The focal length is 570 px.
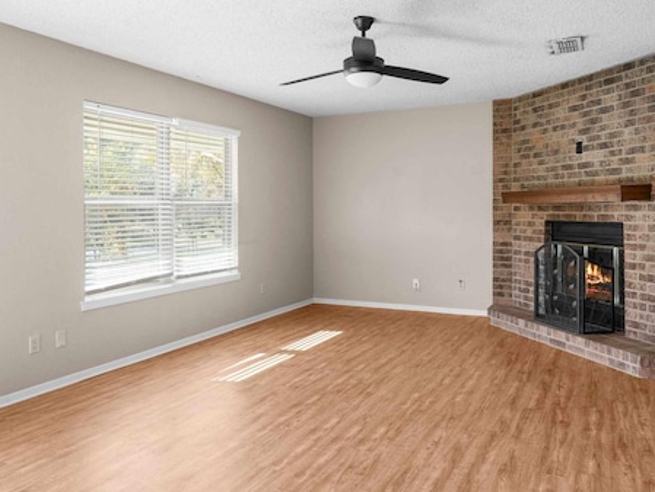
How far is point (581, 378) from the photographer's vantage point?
4.15m

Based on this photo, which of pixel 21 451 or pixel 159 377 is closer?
pixel 21 451

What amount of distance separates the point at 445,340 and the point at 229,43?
129 inches

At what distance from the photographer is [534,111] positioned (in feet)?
19.4

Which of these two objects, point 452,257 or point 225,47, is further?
point 452,257

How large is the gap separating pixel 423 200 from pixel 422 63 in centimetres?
246

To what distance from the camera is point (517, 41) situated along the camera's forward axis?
4.19m

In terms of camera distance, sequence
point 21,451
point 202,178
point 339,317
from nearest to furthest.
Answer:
1. point 21,451
2. point 202,178
3. point 339,317

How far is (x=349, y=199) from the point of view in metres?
7.52

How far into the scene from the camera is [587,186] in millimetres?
5154

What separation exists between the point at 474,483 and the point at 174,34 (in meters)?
3.42

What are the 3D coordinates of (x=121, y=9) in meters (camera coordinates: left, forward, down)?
(1.25, 3.56, -1.44)

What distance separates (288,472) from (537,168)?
441 cm

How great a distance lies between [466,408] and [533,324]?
2.13 meters

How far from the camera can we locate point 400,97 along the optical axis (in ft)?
20.5

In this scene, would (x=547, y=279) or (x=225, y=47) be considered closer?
(x=225, y=47)

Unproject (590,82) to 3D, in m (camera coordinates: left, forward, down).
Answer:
(-2.42, 5.16, -1.50)

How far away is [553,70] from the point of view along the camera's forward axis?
504cm

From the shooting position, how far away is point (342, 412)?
355 centimetres

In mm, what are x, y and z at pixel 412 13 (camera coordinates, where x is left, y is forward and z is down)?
(-533, 3578, -1451)

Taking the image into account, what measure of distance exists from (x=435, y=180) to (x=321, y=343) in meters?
2.66

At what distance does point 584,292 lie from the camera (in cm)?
483

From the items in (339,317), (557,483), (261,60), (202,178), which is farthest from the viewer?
(339,317)
